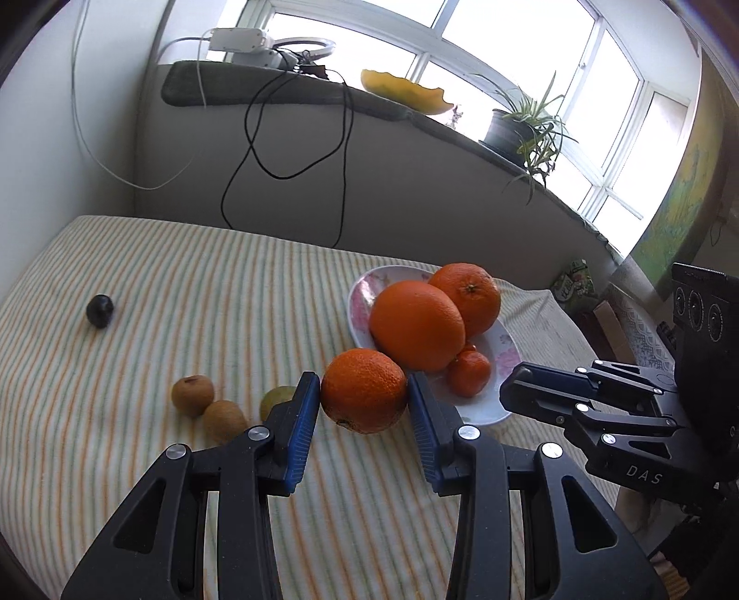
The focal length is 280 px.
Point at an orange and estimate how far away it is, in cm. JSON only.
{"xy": [364, 396], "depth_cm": 10.4}
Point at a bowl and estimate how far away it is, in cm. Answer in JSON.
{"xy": [485, 411], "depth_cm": 19.4}
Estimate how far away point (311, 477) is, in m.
0.14
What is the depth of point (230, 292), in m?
0.22
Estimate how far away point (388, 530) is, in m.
0.13
